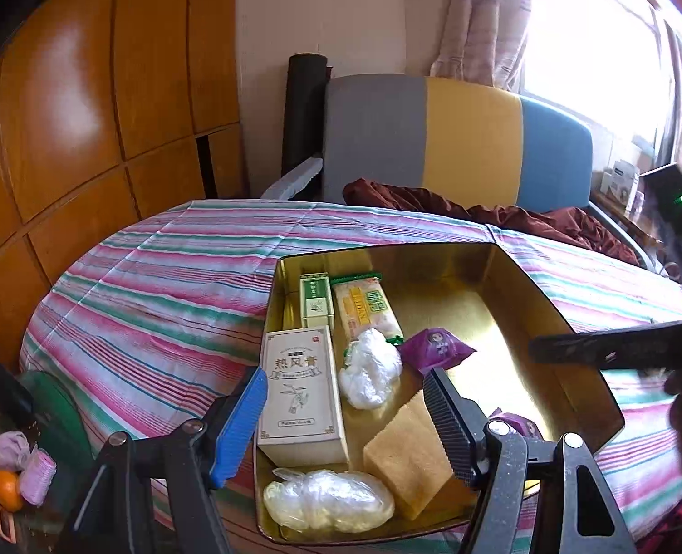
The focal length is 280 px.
- Tell me the distance between the camera and the yellow sponge block located at (408, 467). Measure in centimetres.
- Roughly 12.9 centimetres from the viewpoint.
- How much further from the camera does point (273, 157) appear to be than the white box located at (301, 387) in centimetres?
- 111.6 centimetres.
- How far away does point (278, 436) sit from the point where this was shot in centimetres?
- Around 13.8 centimetres.
